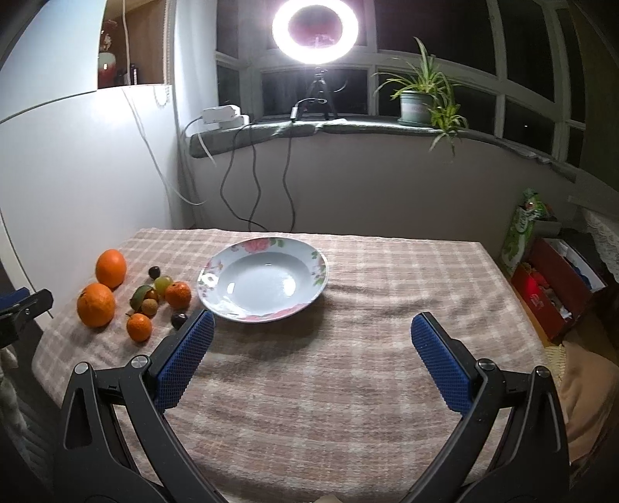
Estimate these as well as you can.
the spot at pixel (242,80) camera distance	1110 millimeters
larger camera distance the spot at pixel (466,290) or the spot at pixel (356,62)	the spot at pixel (356,62)
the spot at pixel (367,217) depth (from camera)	723 millimeters
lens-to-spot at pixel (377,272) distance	351 millimeters
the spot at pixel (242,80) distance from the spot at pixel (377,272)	1350 millimeters
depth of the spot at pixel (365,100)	1189 millimeters
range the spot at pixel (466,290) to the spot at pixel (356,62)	1317 millimeters
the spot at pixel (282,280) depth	334 millimeters
